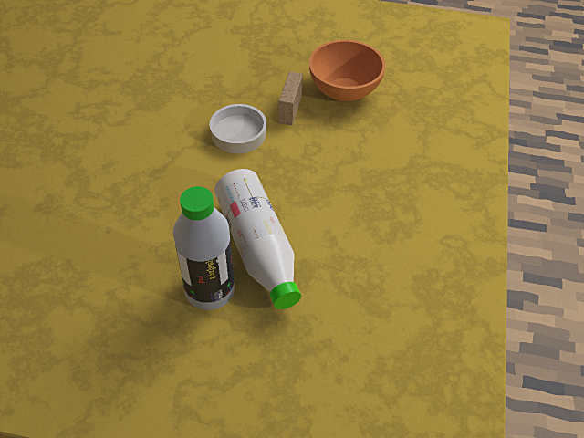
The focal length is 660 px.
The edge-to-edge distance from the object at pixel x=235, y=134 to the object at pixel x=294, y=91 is 19mm.
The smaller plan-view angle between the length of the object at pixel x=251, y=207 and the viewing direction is 22 deg.
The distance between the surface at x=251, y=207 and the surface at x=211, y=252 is 111mm.
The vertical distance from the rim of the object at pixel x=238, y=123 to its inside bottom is 15mm.
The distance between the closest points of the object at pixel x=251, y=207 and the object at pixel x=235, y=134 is 71mm.
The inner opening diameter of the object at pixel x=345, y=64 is 95mm.
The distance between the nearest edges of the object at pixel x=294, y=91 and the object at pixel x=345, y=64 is 10mm.
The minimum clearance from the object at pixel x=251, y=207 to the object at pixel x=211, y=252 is 14mm.
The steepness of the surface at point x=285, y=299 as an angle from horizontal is 89 deg.
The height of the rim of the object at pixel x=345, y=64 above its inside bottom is 44mm.
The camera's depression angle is 51 deg.
